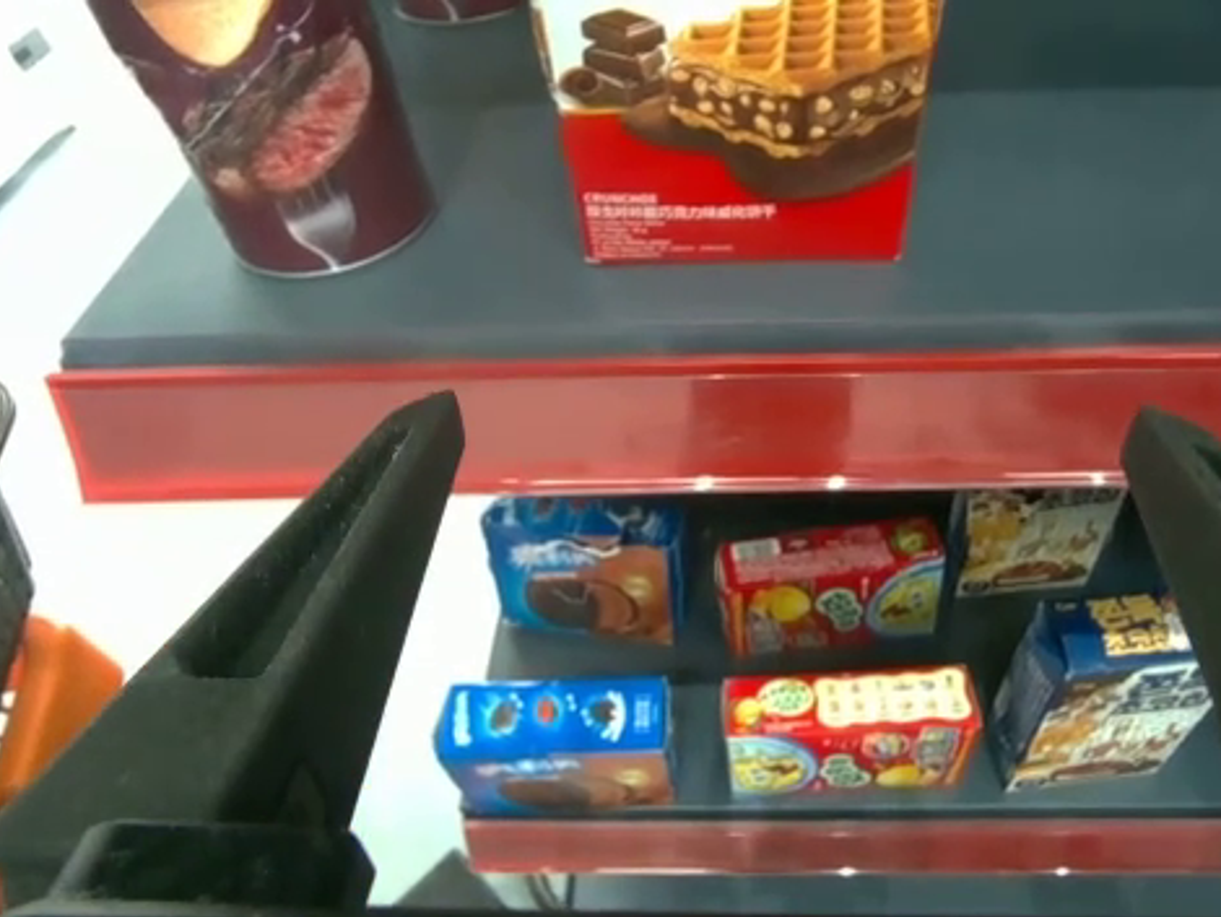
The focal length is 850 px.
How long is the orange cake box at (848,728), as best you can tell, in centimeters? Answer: 15.1 centimetres
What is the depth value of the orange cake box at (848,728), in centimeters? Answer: 50.1 centimetres
